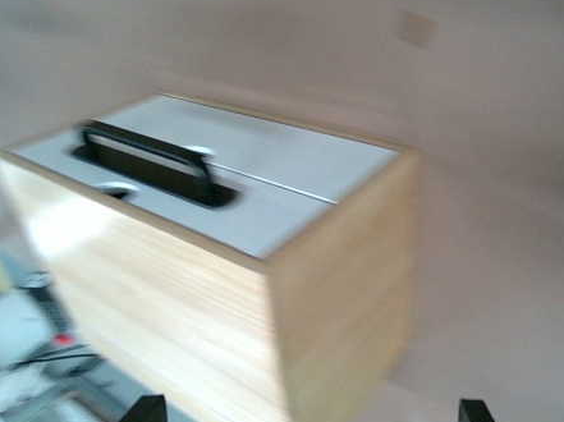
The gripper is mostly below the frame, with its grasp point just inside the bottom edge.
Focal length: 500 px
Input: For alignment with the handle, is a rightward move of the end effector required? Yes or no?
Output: No
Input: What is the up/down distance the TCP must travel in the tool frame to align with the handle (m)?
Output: up 0.079
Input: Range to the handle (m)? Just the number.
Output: 0.398
